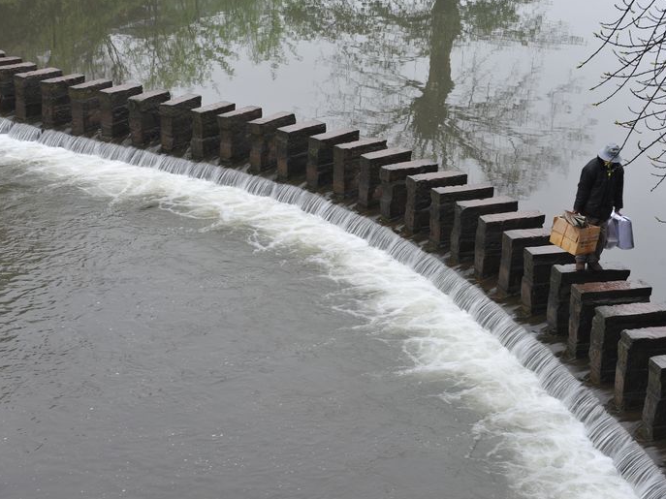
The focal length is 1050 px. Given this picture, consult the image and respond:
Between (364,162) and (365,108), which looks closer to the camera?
(364,162)

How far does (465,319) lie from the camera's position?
14506mm

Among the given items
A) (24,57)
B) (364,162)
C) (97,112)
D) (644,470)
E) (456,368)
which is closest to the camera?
(644,470)

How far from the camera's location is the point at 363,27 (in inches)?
1243

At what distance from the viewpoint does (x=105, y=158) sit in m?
21.5

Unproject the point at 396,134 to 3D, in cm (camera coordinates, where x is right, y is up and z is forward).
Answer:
(134, 245, 2239)

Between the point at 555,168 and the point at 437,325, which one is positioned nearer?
the point at 437,325

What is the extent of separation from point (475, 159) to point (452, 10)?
44.3 ft

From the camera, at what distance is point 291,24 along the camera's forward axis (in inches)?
1266

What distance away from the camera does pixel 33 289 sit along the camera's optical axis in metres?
14.9

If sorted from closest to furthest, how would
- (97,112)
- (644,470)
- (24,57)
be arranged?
(644,470)
(97,112)
(24,57)

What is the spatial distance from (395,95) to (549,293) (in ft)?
40.2

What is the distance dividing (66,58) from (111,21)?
4.16 metres

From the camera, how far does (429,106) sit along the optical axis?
24.3 metres

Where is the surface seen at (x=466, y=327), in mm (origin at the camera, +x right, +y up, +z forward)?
(1813, -1051, 14256)

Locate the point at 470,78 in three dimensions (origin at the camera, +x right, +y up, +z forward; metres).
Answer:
(3.50, 4.34, 26.75)

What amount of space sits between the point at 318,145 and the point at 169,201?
283cm

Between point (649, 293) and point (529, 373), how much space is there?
5.80 ft

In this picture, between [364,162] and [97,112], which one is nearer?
[364,162]

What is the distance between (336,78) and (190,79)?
3800 mm

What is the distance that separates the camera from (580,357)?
12.9 metres

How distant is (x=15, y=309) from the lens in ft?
46.9

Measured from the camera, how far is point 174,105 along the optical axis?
68.6 ft
